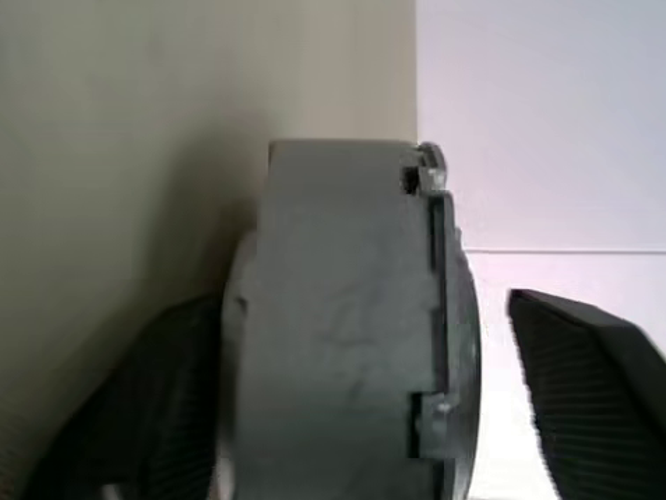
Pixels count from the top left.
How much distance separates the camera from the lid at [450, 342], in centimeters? 7.9 cm
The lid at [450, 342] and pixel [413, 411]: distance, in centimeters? 1.1 cm
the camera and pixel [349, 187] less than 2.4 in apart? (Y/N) N
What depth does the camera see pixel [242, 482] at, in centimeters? 7.4 cm
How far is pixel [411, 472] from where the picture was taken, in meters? 0.074 m
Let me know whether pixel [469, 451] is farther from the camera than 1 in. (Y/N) Y
